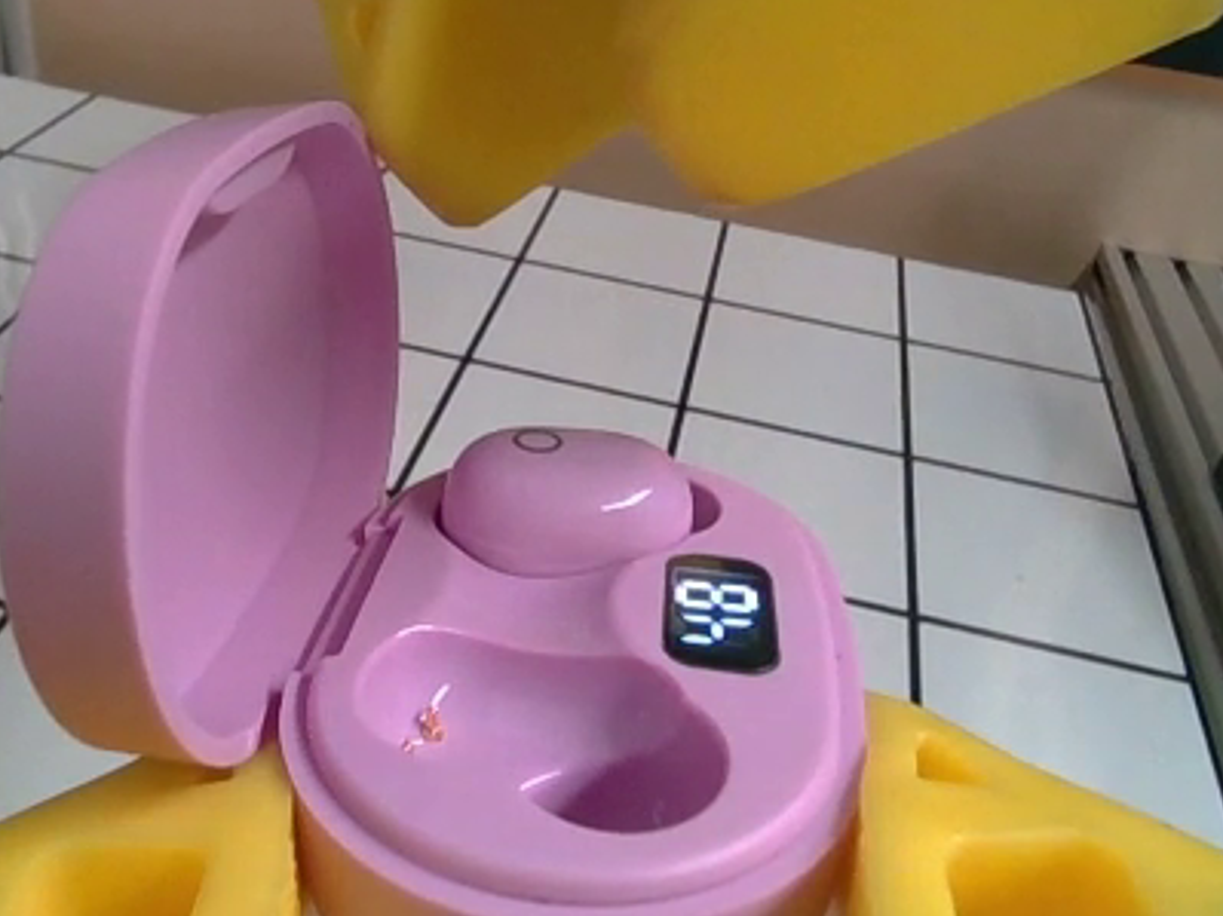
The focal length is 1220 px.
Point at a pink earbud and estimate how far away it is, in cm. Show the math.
Location: (541, 500)
Edges: (442, 502), (691, 502)
Size in pixels = 691 - 442 = 249 px
True size ~ 2.1 cm
Distance = focal length * true size / size in pixels = 1220 * 2.1 / 249 = 10.3 cm
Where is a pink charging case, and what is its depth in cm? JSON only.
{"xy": [556, 678], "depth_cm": 8.6}
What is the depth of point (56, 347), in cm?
6.6
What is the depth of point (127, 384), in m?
0.064
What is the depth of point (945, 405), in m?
0.564
